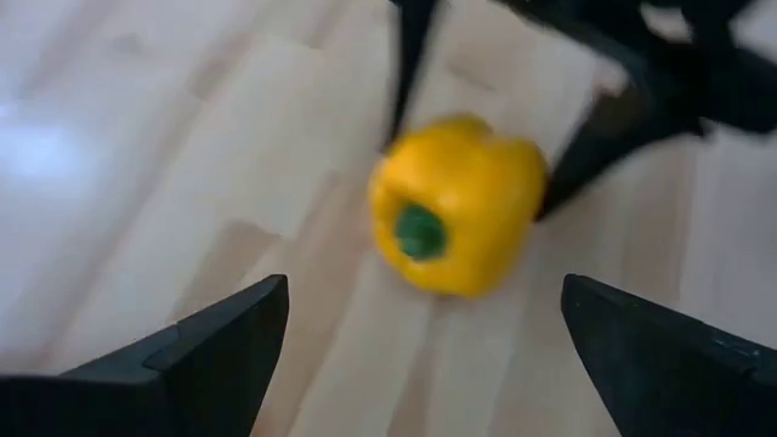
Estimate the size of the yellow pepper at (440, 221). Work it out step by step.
Physical size: about 9.0 cm
Edge pixels: (412, 283), (486, 125)
Size in pixels = sqrt((486 - 412)^2 + (283 - 125)^2) = 174 px
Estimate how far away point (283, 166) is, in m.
0.244
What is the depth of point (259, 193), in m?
0.239
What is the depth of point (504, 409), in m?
0.205
